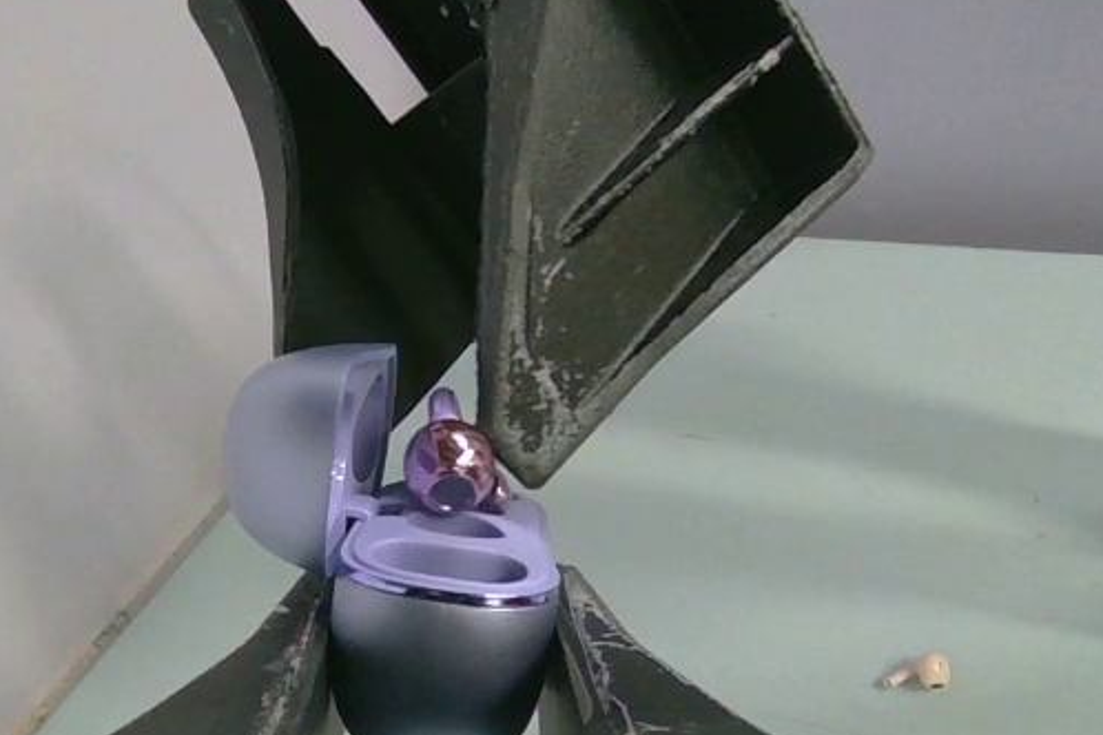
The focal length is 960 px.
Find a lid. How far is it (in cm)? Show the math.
Position in the image: (308, 412)
Edges: (295, 565), (316, 349)
Span in pixels = √((316 − 295)² + (565 − 349)²) = 217 px
Actual span ≈ 3.0 cm
Depth = focal length × actual span / span in pixels = 960 × 3.0 / 217 = 13.3 cm
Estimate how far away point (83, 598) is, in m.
0.674
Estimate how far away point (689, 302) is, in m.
0.151
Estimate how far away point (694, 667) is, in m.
0.530
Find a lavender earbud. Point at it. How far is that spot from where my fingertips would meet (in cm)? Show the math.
Where the fingertips would meet: at (452, 591), depth ≈ 14.9 cm
Lavender earbud: at (452, 479), depth ≈ 12.8 cm
Ahead = object depth − fingertip depth = 12.8 − 14.9 = -2.1 cm
Right of the fingertips ≈ 0.0 cm
Down from the fingertips ≈ -1.8 cm
Distance = √(ahead² + right² + down²) = √((-2.1)² + 0.0² + (-1.8)²) = 2.8 cm
